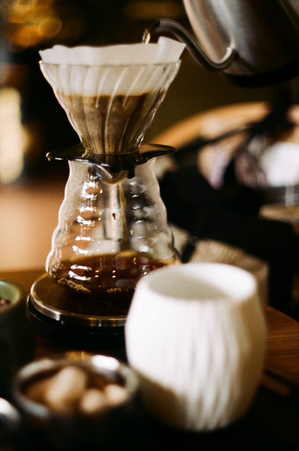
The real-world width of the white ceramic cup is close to 0.09 metres.
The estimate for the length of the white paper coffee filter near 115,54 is 0.11 metres.
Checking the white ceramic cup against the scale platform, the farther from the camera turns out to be the scale platform.
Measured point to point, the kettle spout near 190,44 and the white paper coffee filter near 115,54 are 0.07 metres apart.
